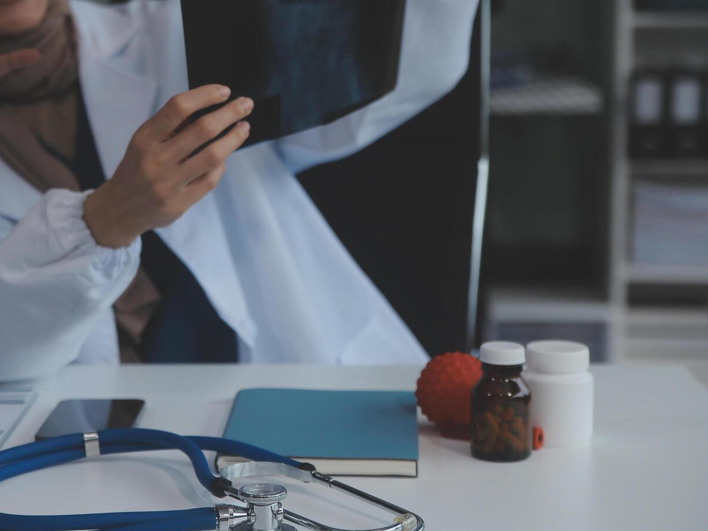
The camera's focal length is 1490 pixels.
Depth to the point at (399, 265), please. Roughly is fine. 6 ft
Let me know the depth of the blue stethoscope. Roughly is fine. 3 ft
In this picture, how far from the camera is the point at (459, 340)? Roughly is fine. 6 ft
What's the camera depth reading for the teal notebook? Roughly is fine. 4 ft
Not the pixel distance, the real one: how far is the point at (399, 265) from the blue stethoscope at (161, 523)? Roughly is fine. 3 ft
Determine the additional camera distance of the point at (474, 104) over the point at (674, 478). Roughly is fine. 2 ft
